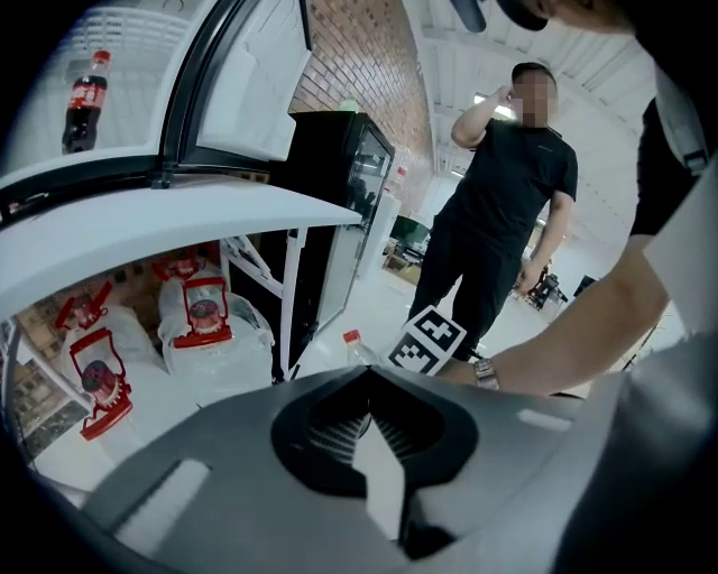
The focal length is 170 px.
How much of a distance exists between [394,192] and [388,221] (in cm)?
28.5

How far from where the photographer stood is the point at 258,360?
34.7 centimetres

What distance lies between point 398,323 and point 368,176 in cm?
106.1

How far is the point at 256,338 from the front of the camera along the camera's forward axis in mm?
343

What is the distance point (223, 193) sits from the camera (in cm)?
17.1

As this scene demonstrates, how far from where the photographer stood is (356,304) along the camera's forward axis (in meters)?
1.314

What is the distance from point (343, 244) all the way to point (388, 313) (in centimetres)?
83.4

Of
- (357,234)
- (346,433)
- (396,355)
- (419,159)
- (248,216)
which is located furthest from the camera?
(419,159)

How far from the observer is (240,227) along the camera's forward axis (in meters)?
0.109

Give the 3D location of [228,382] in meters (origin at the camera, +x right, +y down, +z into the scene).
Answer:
(-0.270, 0.197, 0.258)

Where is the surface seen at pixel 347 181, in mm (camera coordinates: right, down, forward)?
(-52, -350, 515)

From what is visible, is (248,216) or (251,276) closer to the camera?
(248,216)

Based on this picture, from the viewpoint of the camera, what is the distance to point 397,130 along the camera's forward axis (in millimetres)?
1408

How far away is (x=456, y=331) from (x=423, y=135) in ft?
10.912

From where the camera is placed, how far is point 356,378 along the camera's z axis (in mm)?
92

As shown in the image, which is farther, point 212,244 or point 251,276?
point 212,244

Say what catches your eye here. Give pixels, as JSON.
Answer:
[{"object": "bystander", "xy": [505, 203]}, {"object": "brick wall", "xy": [359, 57]}]

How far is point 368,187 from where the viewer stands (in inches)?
26.04
